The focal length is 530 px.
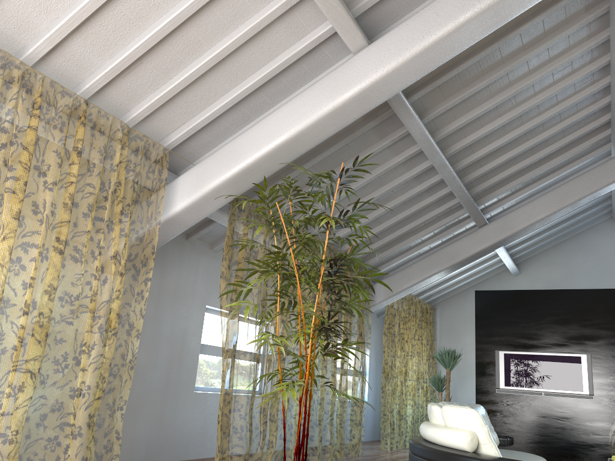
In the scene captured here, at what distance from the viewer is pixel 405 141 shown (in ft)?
18.3

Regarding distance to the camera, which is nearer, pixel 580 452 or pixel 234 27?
pixel 234 27

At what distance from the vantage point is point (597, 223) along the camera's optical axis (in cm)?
974

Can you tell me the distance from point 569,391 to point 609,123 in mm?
3845

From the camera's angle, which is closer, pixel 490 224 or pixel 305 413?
pixel 305 413

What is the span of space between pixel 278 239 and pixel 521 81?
5.28 metres

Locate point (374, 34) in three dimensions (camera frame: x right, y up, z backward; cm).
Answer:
(52, 154, -418)

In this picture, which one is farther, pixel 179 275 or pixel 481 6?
pixel 179 275

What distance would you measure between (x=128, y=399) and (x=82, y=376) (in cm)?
842

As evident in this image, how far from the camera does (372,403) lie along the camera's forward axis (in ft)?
32.3

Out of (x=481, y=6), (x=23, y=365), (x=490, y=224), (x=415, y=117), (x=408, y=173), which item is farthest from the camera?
(x=23, y=365)

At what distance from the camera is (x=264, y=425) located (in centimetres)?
1183

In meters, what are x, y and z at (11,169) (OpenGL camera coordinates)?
(-5.03, 1.03, -9.04)

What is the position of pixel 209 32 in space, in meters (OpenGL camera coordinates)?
(-0.67, 1.37, -3.68)

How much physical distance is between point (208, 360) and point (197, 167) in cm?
272

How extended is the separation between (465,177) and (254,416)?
5059mm

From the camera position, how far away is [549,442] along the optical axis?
774 centimetres

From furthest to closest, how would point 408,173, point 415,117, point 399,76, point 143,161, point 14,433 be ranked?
point 14,433 → point 143,161 → point 408,173 → point 415,117 → point 399,76

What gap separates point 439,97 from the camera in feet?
16.8

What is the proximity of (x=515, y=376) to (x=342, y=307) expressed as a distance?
5.44 metres

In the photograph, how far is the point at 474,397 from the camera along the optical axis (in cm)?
997

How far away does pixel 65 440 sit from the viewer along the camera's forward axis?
7.40 m

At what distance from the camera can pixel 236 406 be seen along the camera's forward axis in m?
8.30
